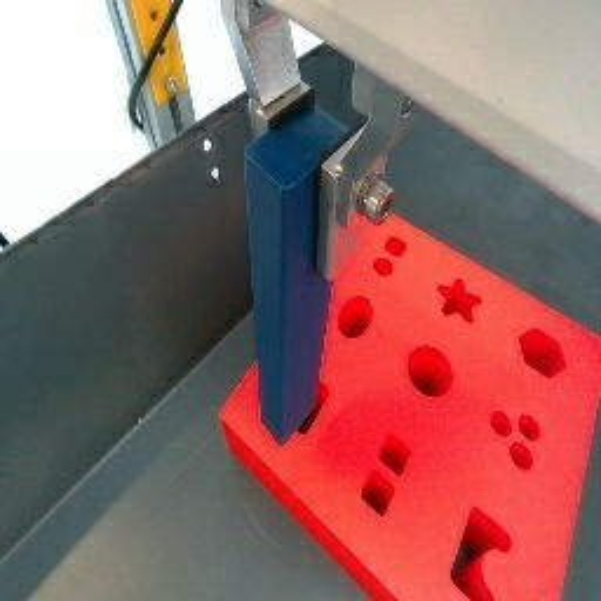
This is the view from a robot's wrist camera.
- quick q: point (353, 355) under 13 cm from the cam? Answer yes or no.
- no
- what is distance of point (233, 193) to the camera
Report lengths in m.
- 0.331 m
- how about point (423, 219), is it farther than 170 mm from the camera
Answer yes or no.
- yes
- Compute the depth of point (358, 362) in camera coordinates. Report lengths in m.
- 0.295 m
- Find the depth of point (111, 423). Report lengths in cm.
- 30.8 cm
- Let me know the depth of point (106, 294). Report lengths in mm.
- 278 mm
